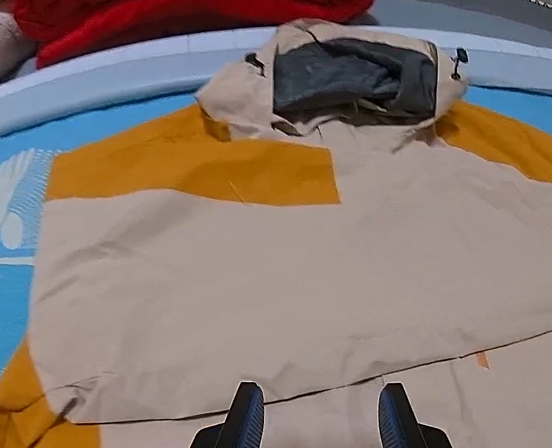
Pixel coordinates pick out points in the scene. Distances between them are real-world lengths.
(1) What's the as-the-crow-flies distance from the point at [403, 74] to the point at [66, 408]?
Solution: Approx. 404 mm
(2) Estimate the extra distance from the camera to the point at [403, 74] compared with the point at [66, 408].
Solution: Approx. 138 mm
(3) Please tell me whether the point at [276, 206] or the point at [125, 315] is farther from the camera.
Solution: The point at [276, 206]
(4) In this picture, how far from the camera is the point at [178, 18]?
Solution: Approx. 556 mm
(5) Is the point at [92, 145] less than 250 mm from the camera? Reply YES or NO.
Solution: NO
